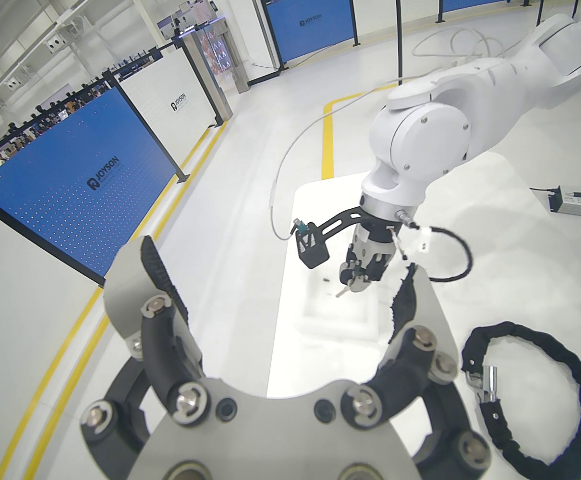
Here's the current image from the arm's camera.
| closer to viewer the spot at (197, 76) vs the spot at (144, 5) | the spot at (197, 76) |
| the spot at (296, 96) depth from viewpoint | 3.32 m |
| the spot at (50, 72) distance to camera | 3.78 m |
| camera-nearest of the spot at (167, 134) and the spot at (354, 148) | the spot at (354, 148) |
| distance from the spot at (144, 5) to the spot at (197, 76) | 2.33 m |
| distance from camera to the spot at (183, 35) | 2.88 m |
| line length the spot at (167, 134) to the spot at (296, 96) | 1.86 m |
